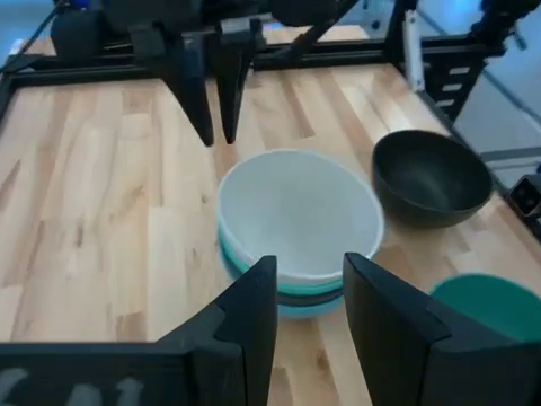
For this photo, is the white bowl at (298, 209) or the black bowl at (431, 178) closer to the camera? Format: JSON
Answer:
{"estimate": "white bowl"}
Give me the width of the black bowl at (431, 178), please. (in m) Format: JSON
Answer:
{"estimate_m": 0.151}
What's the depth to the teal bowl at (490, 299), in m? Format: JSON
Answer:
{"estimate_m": 0.372}
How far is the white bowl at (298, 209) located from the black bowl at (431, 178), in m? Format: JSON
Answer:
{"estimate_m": 0.245}
